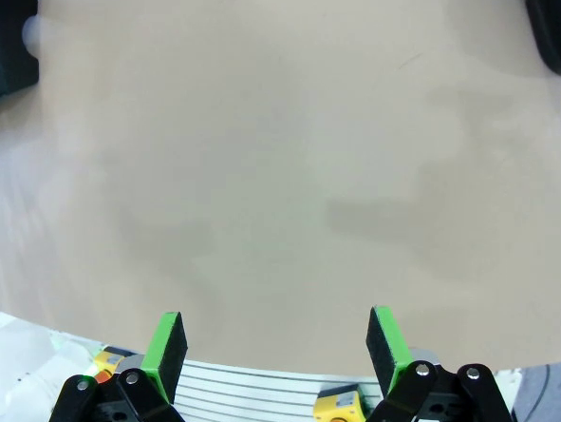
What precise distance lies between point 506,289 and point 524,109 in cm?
17.1

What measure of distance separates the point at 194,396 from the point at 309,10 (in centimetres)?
69.7

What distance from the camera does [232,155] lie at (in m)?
0.34

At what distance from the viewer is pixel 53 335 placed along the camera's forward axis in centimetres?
71.8

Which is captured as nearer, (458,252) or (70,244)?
(458,252)

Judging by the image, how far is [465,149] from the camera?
270 millimetres

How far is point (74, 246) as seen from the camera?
1.443 ft

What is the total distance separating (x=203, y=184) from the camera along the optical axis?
0.35 meters

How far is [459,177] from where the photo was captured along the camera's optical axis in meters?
0.28

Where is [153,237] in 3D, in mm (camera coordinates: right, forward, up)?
(-150, 388, -30)

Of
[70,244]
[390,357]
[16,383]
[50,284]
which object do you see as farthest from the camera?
[16,383]

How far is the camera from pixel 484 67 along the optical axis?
0.25 metres

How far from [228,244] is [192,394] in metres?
0.45

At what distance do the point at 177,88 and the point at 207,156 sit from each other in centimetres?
8.0

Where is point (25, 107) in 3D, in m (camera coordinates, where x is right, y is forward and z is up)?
(-0.399, 0.419, 0.165)

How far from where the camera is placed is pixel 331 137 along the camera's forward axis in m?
0.30

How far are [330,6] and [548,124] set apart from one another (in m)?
0.23

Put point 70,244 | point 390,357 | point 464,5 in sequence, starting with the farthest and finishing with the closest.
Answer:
point 70,244 > point 464,5 > point 390,357

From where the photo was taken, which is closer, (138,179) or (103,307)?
(138,179)

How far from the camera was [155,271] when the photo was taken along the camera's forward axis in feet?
1.31

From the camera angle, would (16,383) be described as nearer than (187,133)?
No

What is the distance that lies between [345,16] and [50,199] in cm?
46.1

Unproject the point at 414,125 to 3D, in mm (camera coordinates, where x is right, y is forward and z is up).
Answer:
(117, 280, 74)
